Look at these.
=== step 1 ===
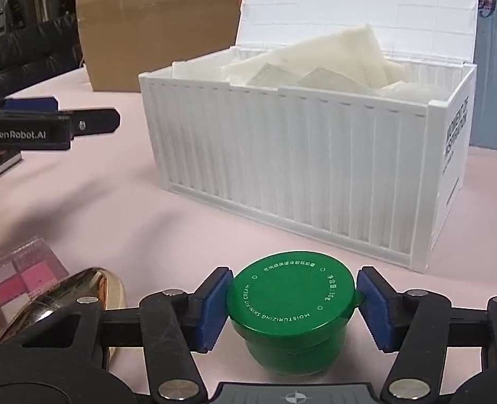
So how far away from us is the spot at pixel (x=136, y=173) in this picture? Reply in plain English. Maybe 353 mm.
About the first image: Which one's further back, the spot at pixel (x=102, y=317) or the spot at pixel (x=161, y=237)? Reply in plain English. Farther: the spot at pixel (x=161, y=237)
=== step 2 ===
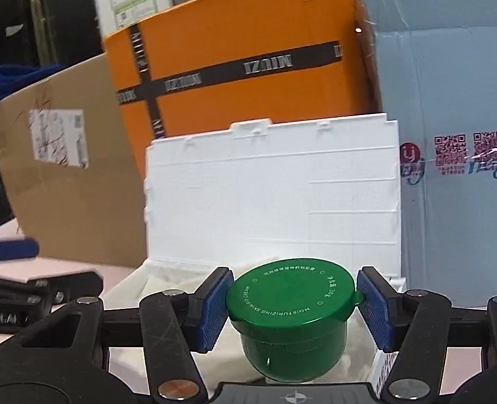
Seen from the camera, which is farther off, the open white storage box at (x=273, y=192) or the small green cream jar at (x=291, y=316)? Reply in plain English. It would be the open white storage box.
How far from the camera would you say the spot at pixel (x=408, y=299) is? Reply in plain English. Approximately 94 mm.
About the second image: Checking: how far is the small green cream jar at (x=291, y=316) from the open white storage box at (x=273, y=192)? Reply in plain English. It comes to 159 mm.
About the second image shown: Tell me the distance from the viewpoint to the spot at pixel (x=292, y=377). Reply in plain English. Maybe 122 mm.
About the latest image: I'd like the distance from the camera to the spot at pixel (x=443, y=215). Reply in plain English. Roughly 277 mm.
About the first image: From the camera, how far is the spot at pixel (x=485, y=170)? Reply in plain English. Roughly 283 mm.
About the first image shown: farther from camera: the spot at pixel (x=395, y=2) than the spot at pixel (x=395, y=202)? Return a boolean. true
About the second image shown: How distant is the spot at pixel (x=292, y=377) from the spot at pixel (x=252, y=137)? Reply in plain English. ~186 mm
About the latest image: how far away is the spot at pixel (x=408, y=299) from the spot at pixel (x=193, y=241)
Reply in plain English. Looks like 226 mm.
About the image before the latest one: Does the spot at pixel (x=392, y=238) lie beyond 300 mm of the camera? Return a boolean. false
